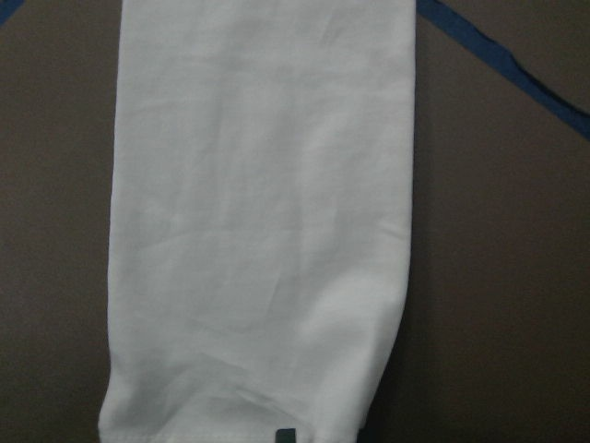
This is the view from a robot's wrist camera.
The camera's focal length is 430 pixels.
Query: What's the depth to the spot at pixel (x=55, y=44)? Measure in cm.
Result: Estimated at 19.7cm.
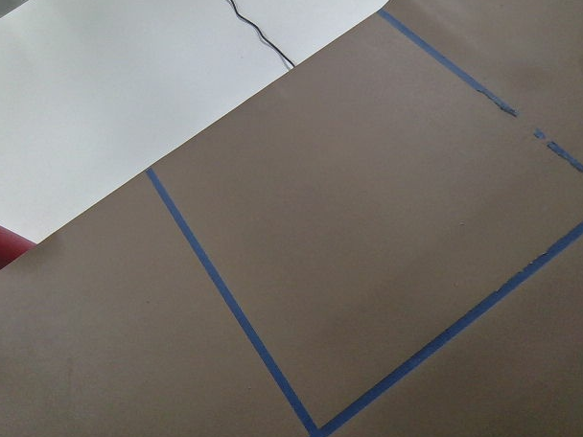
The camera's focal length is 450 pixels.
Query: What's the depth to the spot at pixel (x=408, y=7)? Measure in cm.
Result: Estimated at 63.5cm.
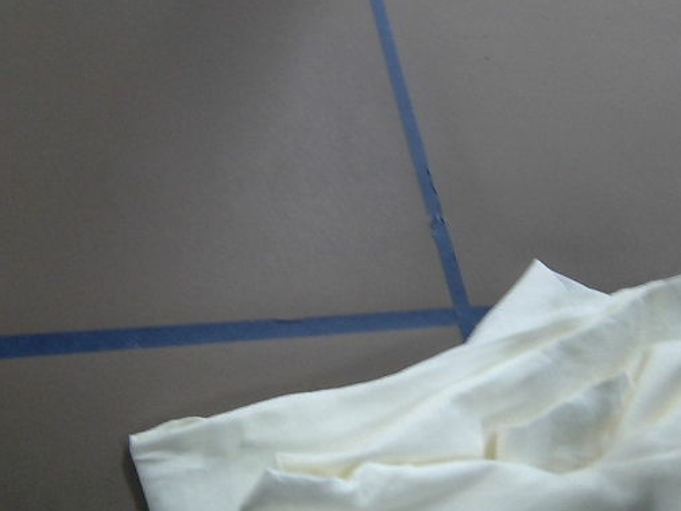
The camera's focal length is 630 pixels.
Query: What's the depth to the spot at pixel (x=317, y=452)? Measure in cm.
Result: Estimated at 25.9cm.
